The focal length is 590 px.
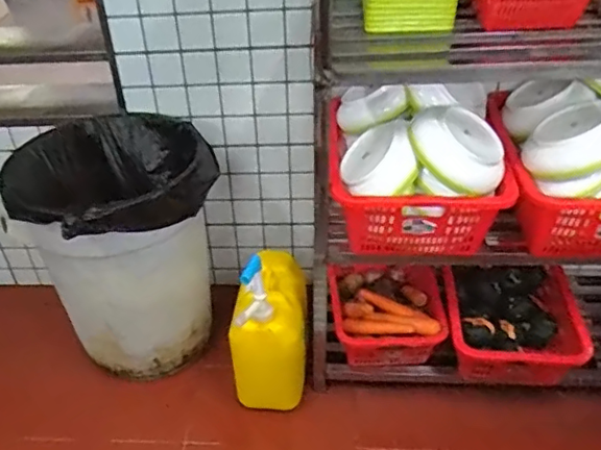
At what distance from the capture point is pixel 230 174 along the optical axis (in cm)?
184.2

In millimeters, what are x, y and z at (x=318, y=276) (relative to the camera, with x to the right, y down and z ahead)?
(50, 155, 1728)

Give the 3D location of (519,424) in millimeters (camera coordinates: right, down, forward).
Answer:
(605, 560, 1648)

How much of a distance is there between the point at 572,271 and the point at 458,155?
1019 millimetres

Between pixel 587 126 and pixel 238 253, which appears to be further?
pixel 238 253

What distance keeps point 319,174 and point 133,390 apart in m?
0.94

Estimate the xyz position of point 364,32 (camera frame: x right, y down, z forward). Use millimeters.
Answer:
(134, -409, 1346)

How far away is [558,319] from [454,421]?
0.41 metres

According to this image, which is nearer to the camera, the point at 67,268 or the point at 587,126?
the point at 587,126

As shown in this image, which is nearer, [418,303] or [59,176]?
[59,176]

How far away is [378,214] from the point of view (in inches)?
52.57

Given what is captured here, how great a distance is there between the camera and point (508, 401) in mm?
1730

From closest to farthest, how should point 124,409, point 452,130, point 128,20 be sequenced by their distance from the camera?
1. point 452,130
2. point 128,20
3. point 124,409

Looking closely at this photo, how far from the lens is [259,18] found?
63.08 inches

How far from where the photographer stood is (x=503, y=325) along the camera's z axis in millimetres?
1734

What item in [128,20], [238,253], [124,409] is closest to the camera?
[128,20]

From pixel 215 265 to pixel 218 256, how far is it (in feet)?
0.11

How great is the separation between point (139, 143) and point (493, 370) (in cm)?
117.6

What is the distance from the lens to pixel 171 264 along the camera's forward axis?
5.236ft

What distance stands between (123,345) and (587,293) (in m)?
1.48

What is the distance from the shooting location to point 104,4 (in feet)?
4.82

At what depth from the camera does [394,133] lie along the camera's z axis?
4.311 ft

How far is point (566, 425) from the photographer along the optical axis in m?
1.65
